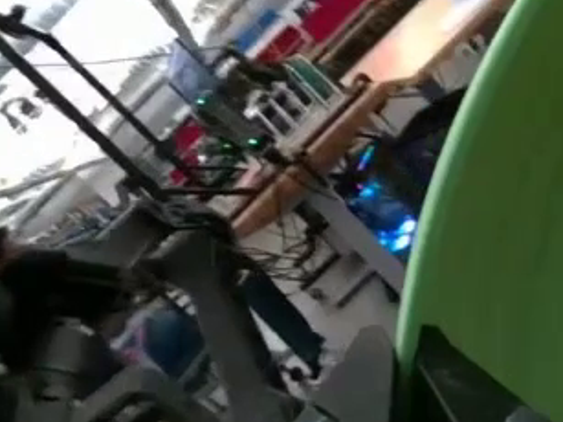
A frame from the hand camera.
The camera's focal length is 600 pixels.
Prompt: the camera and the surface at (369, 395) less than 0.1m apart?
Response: yes

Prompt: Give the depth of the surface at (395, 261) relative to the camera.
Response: approximately 2.03m

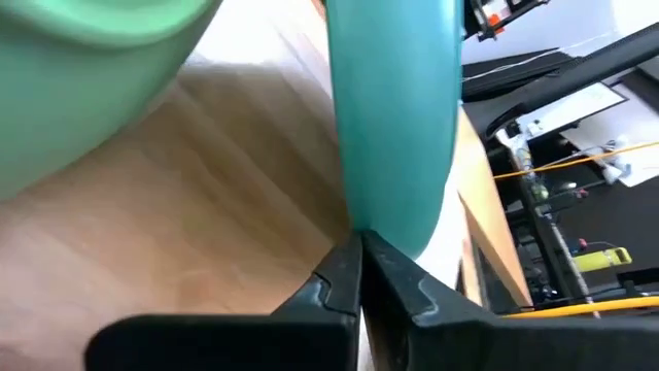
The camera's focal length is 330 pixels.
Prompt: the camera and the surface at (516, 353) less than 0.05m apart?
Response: yes

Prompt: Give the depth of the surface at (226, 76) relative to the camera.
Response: approximately 0.19m

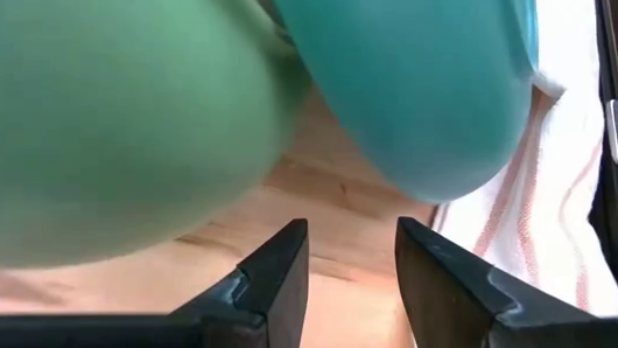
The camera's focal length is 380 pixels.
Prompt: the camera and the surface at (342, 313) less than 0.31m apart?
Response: yes

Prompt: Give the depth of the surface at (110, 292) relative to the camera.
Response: approximately 0.15m

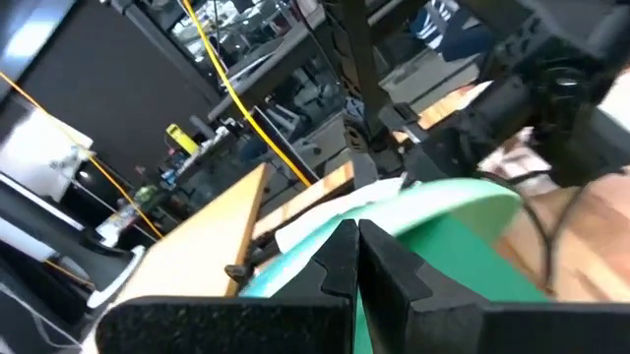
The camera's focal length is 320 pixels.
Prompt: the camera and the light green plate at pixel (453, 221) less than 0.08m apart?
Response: no

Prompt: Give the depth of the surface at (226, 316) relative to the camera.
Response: approximately 0.03m

